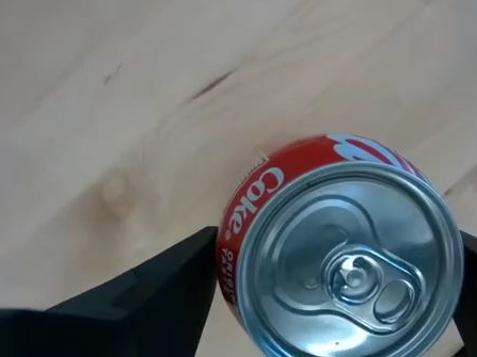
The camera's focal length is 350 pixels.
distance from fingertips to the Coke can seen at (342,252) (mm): 27
